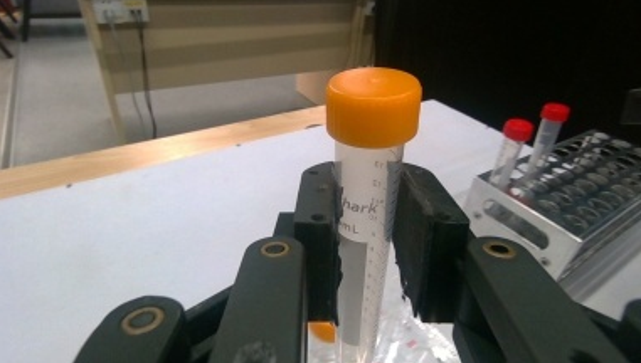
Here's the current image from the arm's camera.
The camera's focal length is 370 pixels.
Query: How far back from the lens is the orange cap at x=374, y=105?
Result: About 2.6 inches.
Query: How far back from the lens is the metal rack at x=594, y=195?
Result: About 12.9 inches.
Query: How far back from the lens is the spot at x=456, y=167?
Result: About 19.7 inches.
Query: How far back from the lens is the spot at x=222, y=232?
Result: About 14.3 inches.
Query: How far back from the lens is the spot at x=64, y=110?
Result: About 83.0 inches.
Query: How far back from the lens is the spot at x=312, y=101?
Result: About 96.9 inches.
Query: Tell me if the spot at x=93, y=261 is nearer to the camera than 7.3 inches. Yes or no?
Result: No.
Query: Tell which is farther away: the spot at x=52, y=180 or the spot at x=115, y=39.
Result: The spot at x=115, y=39.
